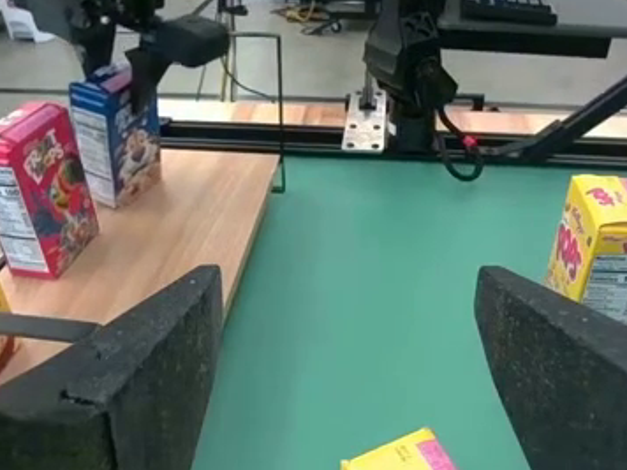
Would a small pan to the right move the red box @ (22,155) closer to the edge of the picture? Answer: yes
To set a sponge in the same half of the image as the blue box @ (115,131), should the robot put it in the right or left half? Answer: left
